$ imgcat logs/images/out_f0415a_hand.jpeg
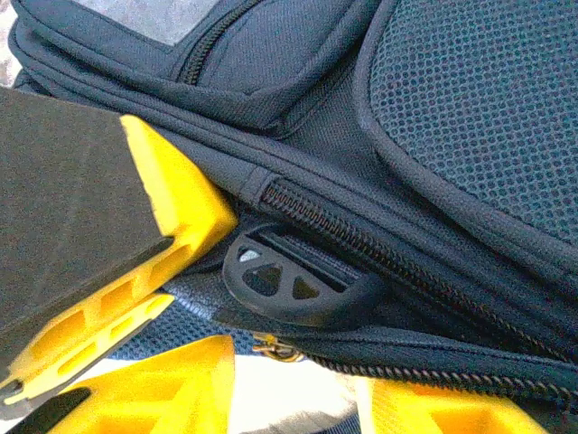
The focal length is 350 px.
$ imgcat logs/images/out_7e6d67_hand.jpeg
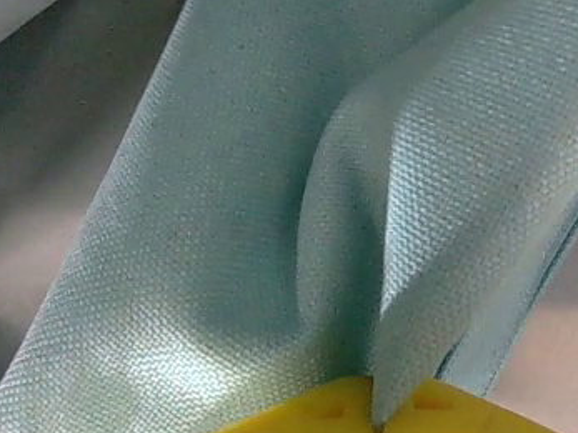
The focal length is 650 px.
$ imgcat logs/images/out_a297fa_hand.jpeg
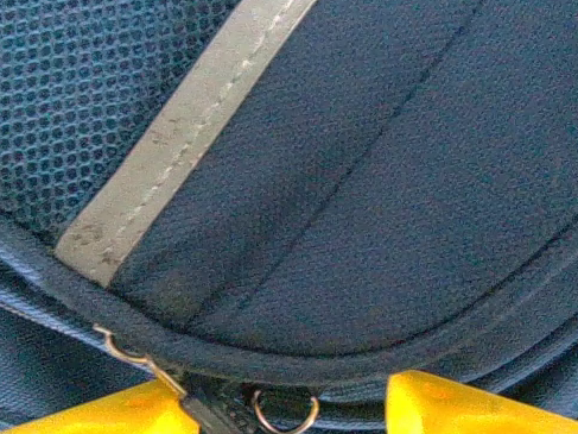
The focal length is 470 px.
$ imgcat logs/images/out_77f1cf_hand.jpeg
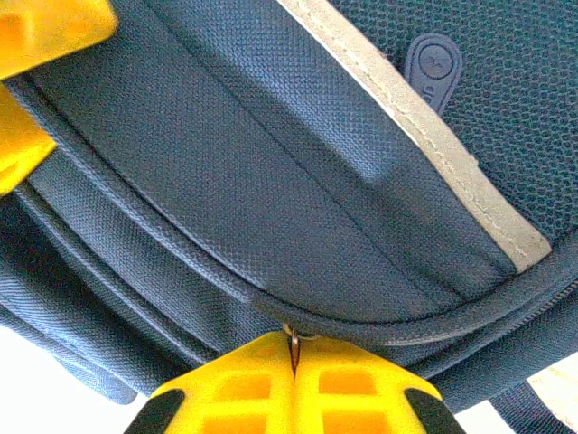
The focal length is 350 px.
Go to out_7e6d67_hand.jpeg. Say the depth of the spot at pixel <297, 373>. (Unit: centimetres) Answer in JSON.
{"answer_cm": 9.4}
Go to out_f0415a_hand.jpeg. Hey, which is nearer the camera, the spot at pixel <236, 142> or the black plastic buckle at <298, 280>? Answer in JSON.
{"answer": "black plastic buckle at <298, 280>"}
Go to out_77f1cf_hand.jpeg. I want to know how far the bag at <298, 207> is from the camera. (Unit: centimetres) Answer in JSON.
{"answer_cm": 8.2}
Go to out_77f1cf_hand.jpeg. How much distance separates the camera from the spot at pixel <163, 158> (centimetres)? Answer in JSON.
{"answer_cm": 8.0}
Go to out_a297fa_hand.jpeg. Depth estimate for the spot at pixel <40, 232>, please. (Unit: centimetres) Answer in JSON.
{"answer_cm": 8.0}
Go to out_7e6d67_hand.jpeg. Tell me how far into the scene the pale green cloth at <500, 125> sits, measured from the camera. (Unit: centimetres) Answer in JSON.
{"answer_cm": 7.9}
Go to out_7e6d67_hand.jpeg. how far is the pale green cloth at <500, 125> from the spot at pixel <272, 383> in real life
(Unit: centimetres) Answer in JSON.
{"answer_cm": 4.7}
